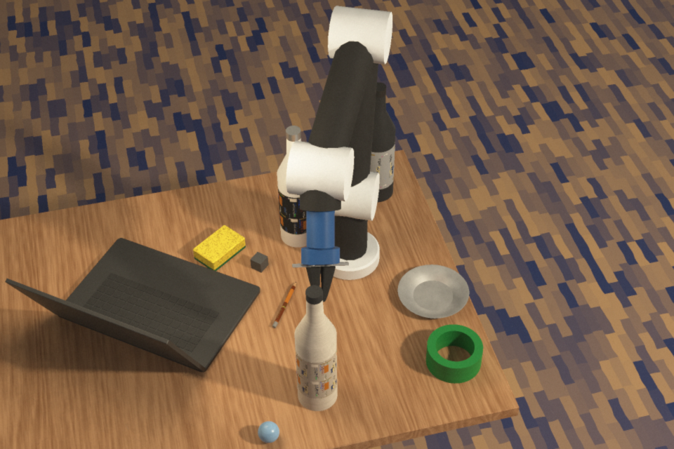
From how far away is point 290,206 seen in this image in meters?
2.271

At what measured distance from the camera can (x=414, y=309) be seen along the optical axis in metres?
2.209

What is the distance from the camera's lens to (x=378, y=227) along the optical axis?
2.397 m

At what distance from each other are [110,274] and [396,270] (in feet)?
1.989

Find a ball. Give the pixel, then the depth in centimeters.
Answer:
(268, 431), 197.8 centimeters

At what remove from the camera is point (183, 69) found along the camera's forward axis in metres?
3.799

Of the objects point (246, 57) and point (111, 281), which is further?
point (246, 57)

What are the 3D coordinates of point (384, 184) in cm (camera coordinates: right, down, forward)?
(10.6, -8.9, 242.0)

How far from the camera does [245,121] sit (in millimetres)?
3596

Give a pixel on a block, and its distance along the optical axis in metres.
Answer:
(259, 262), 2.290 metres

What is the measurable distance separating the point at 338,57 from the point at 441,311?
1.876ft

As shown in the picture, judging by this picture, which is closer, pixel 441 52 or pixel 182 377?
pixel 182 377

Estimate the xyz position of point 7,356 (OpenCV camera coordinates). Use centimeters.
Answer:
(-65.6, 26.3, 215.0)

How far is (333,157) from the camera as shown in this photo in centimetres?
193.1

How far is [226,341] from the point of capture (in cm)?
217.0

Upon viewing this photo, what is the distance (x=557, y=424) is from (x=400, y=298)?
2.495 feet

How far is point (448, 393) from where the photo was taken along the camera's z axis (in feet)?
6.825

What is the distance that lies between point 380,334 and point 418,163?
1.341 metres

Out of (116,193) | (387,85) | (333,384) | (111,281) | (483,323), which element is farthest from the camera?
(387,85)
